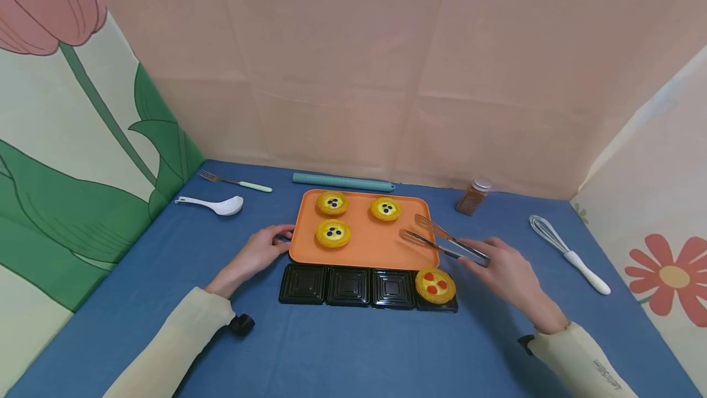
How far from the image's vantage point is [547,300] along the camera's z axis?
1.248ft

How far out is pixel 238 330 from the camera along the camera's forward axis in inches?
15.37

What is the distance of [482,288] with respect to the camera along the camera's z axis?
51.9cm

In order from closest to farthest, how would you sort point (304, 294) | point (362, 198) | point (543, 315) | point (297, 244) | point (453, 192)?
1. point (543, 315)
2. point (304, 294)
3. point (297, 244)
4. point (362, 198)
5. point (453, 192)

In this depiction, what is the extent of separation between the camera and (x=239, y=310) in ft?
1.484

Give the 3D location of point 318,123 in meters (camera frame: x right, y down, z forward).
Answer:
(-0.088, -0.186, 0.588)

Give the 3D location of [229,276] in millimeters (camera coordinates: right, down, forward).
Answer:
(-194, 130, 394)

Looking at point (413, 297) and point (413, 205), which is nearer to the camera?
point (413, 297)

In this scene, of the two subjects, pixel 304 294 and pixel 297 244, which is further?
pixel 297 244

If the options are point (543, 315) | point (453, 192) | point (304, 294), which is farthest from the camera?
point (453, 192)

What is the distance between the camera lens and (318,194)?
2.044 ft

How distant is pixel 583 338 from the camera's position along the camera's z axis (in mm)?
334

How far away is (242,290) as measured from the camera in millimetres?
475

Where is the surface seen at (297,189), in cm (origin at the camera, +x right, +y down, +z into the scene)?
(-15.7, -2.5, 67.3)

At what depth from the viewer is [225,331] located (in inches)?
16.05

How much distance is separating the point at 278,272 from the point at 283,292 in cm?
4.5

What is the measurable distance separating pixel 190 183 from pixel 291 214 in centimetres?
26.6

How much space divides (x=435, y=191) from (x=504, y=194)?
0.191m

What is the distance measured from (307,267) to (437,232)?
0.284m

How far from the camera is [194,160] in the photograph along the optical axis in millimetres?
669

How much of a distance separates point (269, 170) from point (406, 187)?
1.227 feet

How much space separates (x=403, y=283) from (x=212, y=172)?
0.558m

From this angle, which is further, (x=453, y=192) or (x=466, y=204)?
(x=453, y=192)
